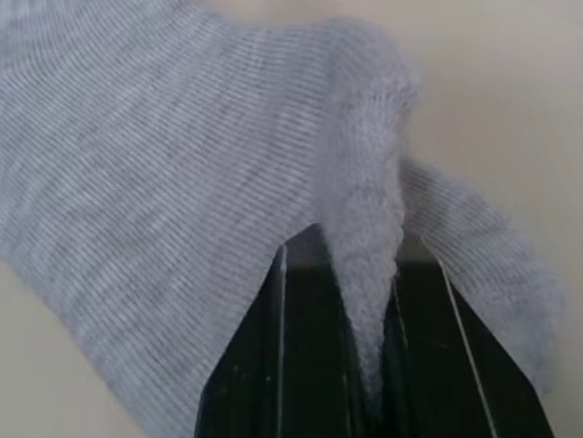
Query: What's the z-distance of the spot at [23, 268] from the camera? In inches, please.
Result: roughly 4.9 inches
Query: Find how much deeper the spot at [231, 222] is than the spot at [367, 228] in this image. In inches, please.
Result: roughly 1.2 inches
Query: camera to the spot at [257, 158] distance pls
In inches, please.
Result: roughly 4.3 inches
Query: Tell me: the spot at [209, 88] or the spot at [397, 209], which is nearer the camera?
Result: the spot at [397, 209]
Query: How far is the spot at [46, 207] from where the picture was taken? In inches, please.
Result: roughly 4.9 inches
